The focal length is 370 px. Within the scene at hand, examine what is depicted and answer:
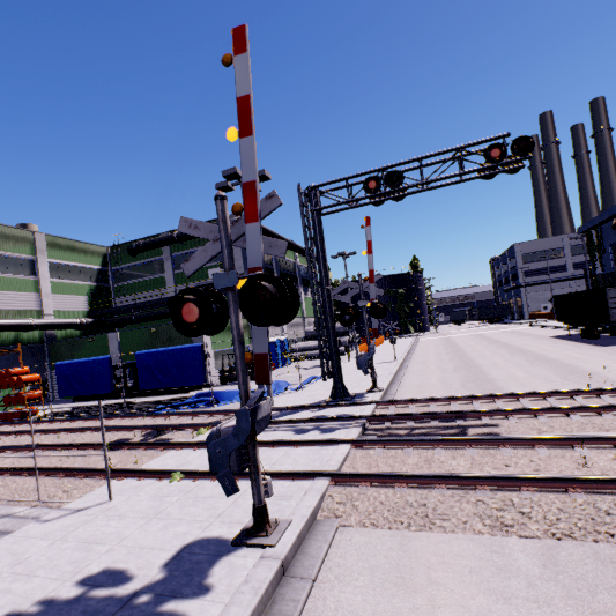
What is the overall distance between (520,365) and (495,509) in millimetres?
16177

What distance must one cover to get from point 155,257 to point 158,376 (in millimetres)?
23515

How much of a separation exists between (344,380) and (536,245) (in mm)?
69647

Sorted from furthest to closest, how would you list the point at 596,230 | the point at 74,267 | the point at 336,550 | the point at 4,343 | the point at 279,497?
the point at 596,230, the point at 74,267, the point at 4,343, the point at 279,497, the point at 336,550

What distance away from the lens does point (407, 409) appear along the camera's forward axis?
41.3 feet

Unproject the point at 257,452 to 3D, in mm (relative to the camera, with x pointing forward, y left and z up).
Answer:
(5396, 766, -2162)

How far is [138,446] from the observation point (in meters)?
11.1

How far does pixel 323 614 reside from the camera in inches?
158

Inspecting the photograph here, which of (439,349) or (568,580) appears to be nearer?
(568,580)

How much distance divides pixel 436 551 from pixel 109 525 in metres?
5.41

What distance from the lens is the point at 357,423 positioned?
10.9 m

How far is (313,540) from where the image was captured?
5391 mm

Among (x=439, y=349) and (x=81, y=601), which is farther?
(x=439, y=349)

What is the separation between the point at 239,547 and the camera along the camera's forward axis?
508 cm

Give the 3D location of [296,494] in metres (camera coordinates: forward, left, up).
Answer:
(6.61, 0.22, -3.41)

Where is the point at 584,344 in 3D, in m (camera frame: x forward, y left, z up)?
(24.79, -18.09, -2.50)

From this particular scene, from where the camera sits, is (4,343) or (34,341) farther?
(34,341)

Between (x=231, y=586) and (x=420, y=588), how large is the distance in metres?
2.24

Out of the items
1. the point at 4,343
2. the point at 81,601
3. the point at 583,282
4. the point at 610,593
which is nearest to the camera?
the point at 610,593

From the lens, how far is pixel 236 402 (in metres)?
18.3

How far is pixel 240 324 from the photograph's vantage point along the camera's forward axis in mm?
5527

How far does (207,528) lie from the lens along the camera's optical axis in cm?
571

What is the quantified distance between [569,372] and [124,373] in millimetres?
28117
